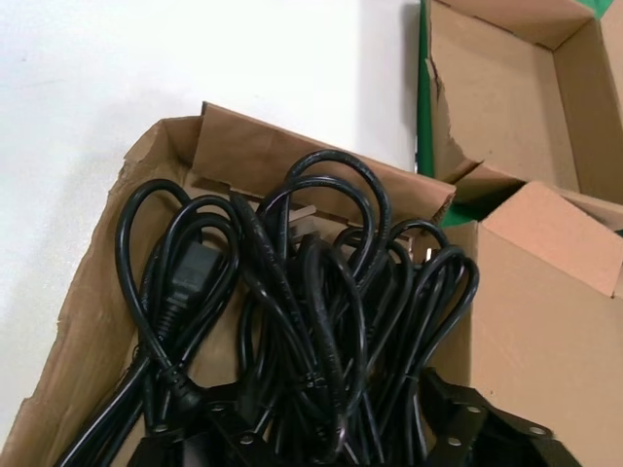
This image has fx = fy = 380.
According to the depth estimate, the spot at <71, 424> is 18.2 centimetres from the camera.
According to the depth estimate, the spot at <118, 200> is 20.0 centimetres from the camera.
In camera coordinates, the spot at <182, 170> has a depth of 25.2 centimetres.
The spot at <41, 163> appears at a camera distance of 23.5 centimetres.
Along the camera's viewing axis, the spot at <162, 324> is 20.2 centimetres out.
